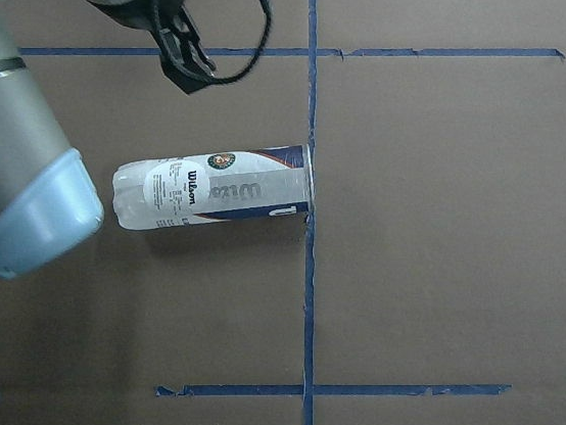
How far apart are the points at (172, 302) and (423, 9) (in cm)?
47.7
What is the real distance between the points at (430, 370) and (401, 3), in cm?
45.2
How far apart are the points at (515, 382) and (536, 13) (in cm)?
45.6
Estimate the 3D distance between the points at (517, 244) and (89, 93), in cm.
54.2
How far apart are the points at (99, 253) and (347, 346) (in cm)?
29.7
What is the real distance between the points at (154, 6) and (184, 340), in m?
0.40
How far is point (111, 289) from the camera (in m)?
0.79
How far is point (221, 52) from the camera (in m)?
0.90
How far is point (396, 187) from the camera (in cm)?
83.4
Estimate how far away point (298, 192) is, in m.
0.77
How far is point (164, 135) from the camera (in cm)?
85.5
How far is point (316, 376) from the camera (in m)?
0.76
